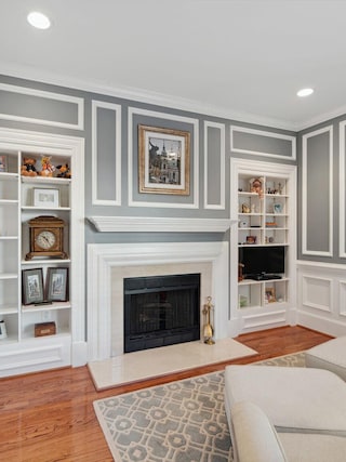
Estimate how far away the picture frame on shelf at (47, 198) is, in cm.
268.6
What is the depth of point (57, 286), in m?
2.732
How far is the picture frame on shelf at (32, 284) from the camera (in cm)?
263.5
